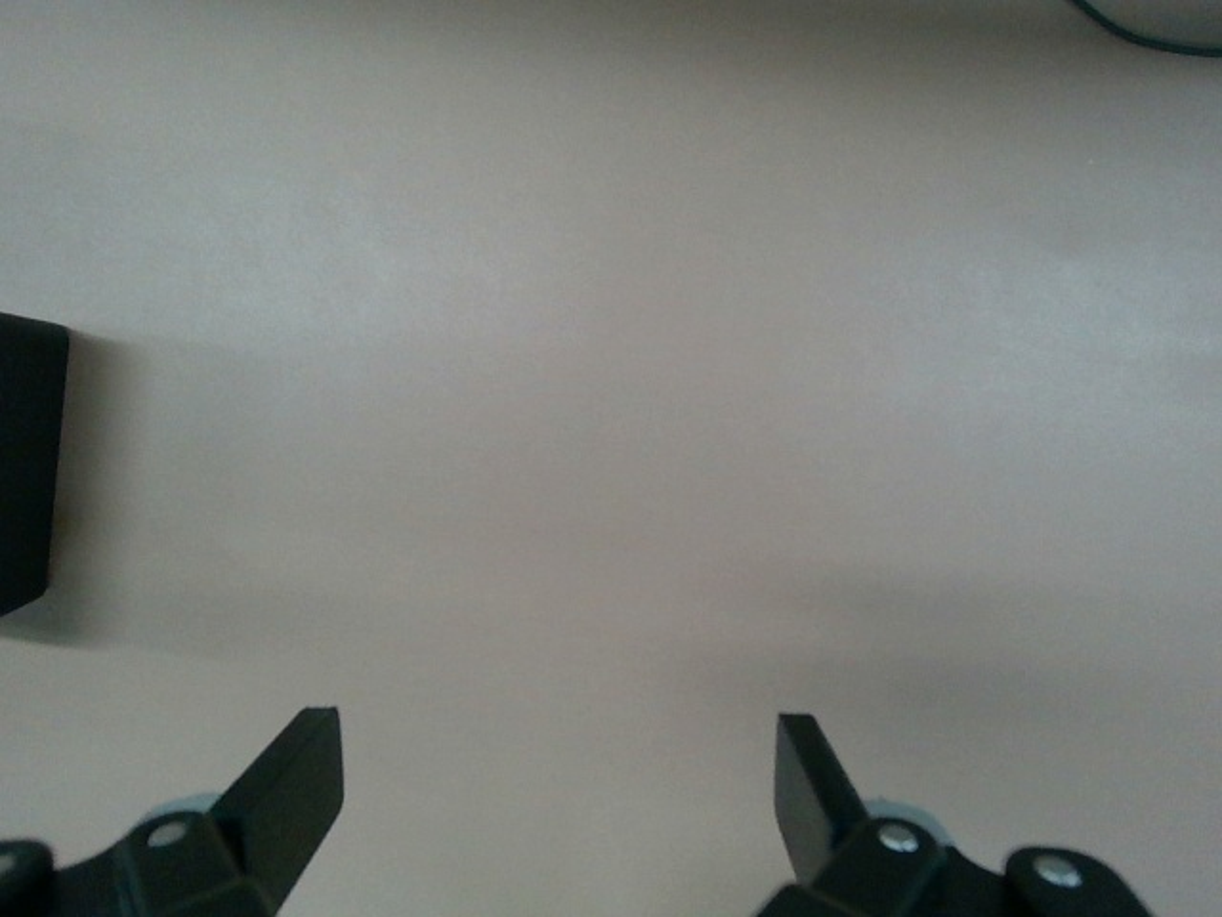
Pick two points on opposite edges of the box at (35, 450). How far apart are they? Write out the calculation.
Real size ≈ 22.0 cm
Edges: (35, 319), (35, 600)
Size in the image = 600 - 319 = 281 px
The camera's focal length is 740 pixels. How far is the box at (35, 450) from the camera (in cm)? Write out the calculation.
Depth = focal length × real size / size in the image = 740 × 22.0 / 281 = 57.9 cm
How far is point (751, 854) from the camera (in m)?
0.608
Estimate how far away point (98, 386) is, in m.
0.579
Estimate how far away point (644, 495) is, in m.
0.582
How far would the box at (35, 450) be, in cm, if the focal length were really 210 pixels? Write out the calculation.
Depth = focal length × real size / size in the image = 210 × 22.0 / 281 = 16.4 cm
